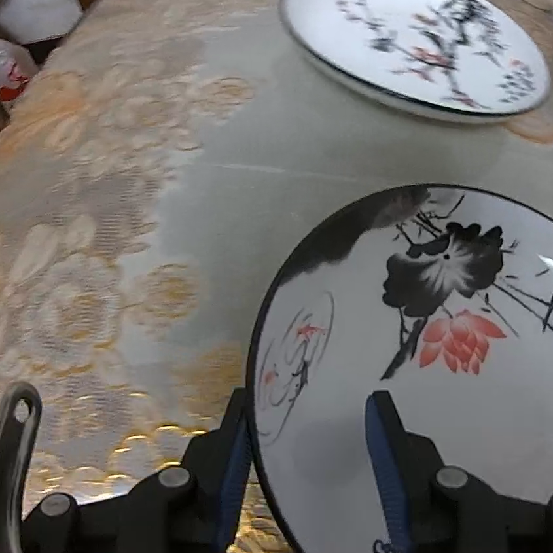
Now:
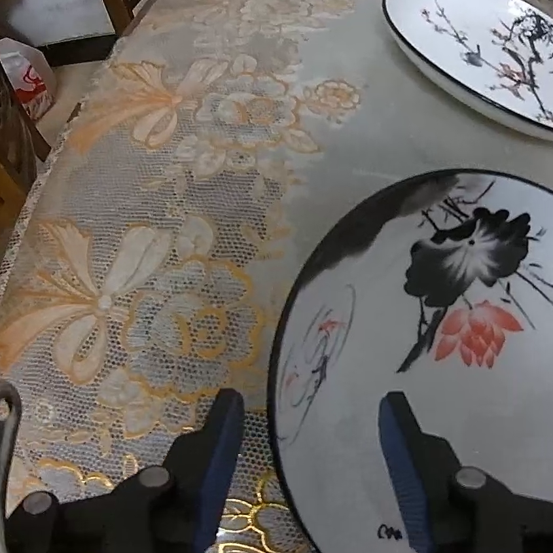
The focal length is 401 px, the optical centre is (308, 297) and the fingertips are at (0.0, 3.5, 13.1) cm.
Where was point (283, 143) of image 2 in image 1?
[168, 142]
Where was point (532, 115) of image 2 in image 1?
[435, 97]
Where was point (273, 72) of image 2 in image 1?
[176, 74]
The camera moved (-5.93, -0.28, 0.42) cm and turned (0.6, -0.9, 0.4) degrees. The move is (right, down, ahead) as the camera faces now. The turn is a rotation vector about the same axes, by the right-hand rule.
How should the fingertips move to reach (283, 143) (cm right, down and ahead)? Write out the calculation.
Same point in image 1: (168, 142)
Lens distortion: too large to triangulate
Depth by eye ≈ 19.0 cm
Right of the camera ≈ -1.2 cm
Down from the camera ≈ -7.7 cm
Offset = (right, down, depth) - fingertips = (-1.2, -7.7, 19.0) - (0.0, 3.5, 13.1) = (-1.2, -11.2, 5.9) cm
Between the fingers? no
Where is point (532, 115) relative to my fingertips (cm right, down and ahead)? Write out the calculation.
Same point in image 1: (435, 97)
Lens distortion: too large to triangulate
Depth by eye ≈ 20.2 cm
Right of the camera ≈ 13.9 cm
Down from the camera ≈ -11.3 cm
Offset = (right, down, depth) - fingertips = (13.9, -11.3, 20.2) - (0.0, 3.5, 13.1) = (13.9, -14.8, 7.1) cm
Between the fingers? no
